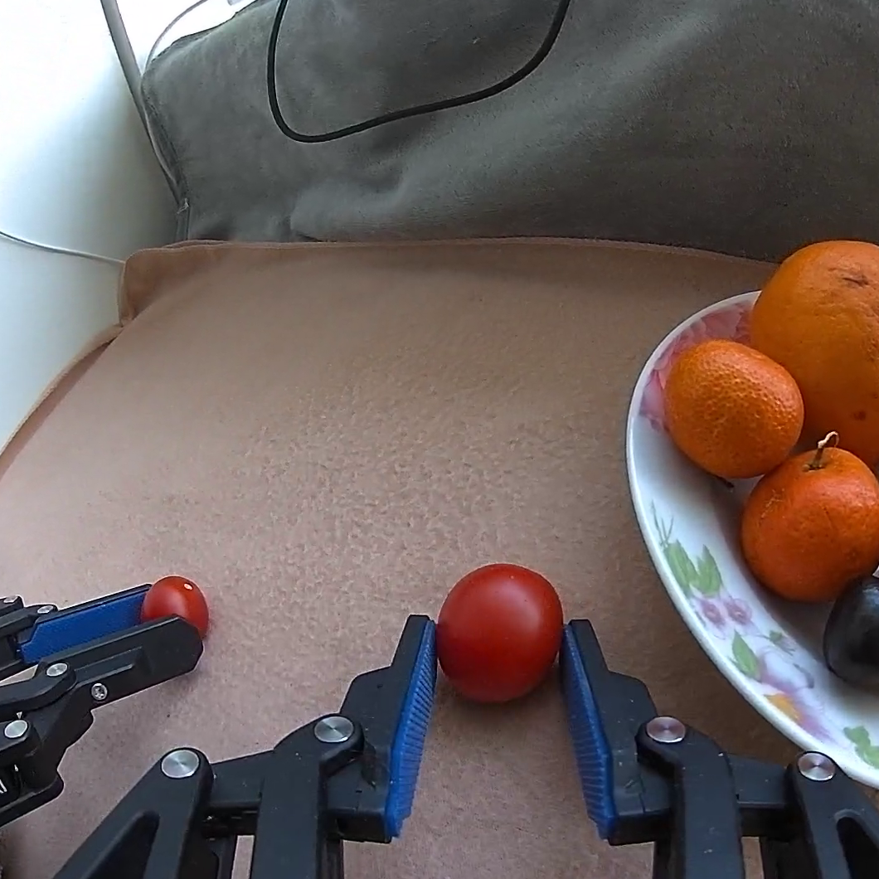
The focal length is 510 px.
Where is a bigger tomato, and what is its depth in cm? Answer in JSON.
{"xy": [499, 622], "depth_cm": 11.0}
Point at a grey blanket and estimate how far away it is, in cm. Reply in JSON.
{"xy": [735, 116], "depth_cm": 13.8}
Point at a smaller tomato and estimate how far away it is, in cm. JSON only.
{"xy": [172, 595], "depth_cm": 14.0}
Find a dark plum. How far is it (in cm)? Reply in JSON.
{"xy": [868, 625], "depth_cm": 8.4}
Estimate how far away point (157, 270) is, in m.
0.303
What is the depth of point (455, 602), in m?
0.118
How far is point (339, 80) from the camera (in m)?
0.187
